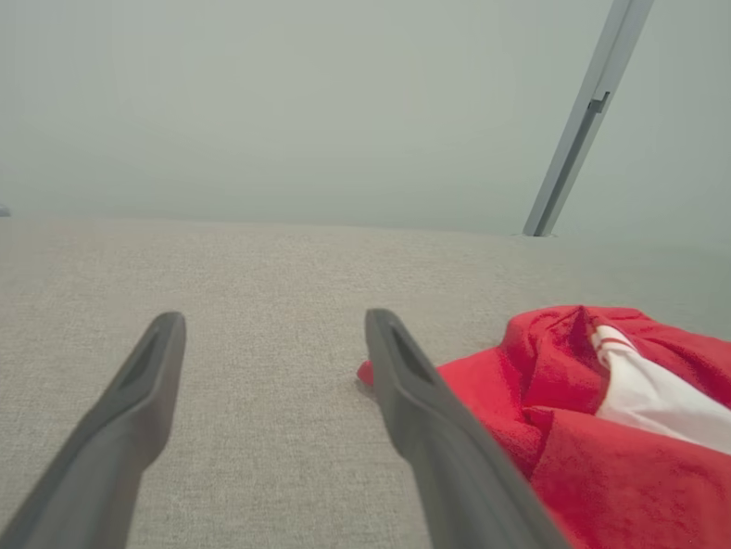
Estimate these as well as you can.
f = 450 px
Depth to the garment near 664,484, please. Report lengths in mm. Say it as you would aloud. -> two hundred seventeen millimetres
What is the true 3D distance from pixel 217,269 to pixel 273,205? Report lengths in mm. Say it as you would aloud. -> four hundred fifty-four millimetres
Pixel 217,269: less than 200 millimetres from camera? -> no
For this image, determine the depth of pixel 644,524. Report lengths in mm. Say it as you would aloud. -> two hundred seventeen millimetres
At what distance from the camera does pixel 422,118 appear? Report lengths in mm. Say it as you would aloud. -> seven hundred ninety-five millimetres
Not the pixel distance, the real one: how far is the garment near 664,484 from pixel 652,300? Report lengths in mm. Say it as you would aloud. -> two hundred ninety-six millimetres
